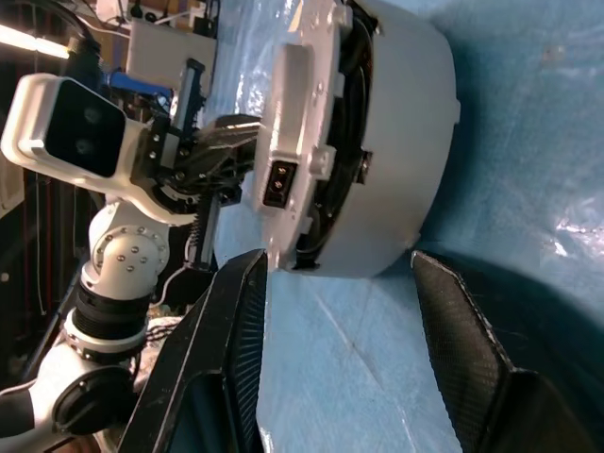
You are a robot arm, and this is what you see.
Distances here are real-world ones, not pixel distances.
Q1. How far is the spot at pixel column 428, row 362 from the spot at pixel column 468, row 114?
A1. Around 7.0cm

Q2. The spot at pixel column 354, row 187 closer than 20cm to the lens? Write 1 for yes and 0 for no.
A2. 1

Q3. I want to know how far the spot at pixel column 201, row 206 is from the spot at pixel column 346, row 170.
A3. Around 13.8cm

Q4. Who's closer to the camera, the spot at pixel column 428, row 362 or the spot at pixel column 249, row 29?
A4. The spot at pixel column 428, row 362

